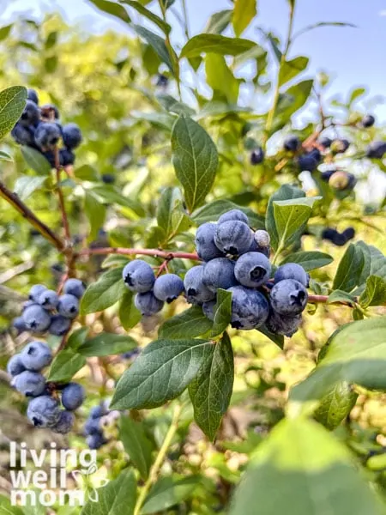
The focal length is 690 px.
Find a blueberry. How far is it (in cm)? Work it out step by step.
Location: (248, 308)
Edge pixels: (240, 286), (254, 328)
Size in pixels = √((254 - 240)² + (328 - 286)²) = 44 px
Actual size ≈ 1.5 cm
Depth = focal length · actual size / size in pixels = 690 · 1.5 / 44 = 23.5 cm
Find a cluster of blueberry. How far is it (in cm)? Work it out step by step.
Location: (44, 390)
Edge pixels: (21, 350), (69, 431)
Size in pixels = √((69 - 21)² + (431 - 350)²) = 94 px
Actual size ≈ 4.4 cm
Depth = focal length · actual size / size in pixels = 690 · 4.4 / 94 = 32.3 cm
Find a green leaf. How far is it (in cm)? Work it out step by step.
Location: (213, 387)
Edge pixels: (205, 433), (224, 333)
Size in pixels = √((224 - 205)² + (433 - 333)²) = 102 px
Actual size ≈ 3.8 cm
Depth = focal length · actual size / size in pixels = 690 · 3.8 / 102 = 25.7 cm
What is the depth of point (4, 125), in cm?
26.8
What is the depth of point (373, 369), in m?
0.18
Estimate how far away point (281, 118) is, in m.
0.42
